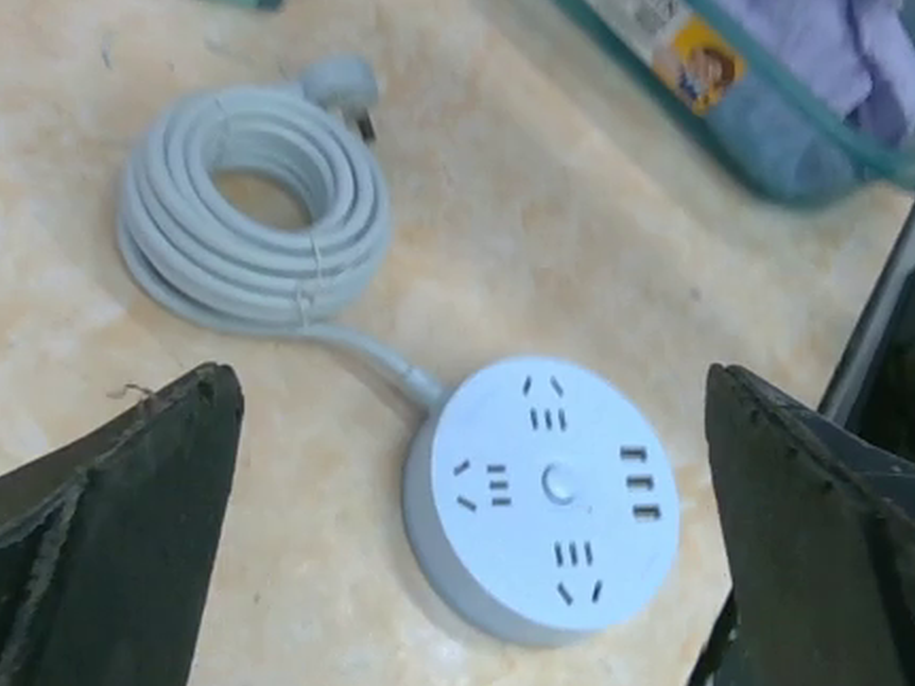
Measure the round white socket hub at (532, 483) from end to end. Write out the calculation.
Real size ≈ 10.4 cm
Endpoints: (486, 369), (591, 631)
Apparent size = √((591 - 486)² + (631 - 369)²) = 282 px
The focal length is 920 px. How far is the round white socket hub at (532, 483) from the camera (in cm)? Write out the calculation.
Depth = focal length · real size / apparent size = 920 · 10.4 / 282 = 33.9 cm
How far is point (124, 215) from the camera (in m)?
0.347
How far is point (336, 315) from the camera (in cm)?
38.5
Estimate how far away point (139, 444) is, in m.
0.105
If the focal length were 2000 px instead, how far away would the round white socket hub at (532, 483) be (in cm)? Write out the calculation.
Depth = focal length · real size / apparent size = 2000 · 10.4 / 282 = 73.8 cm
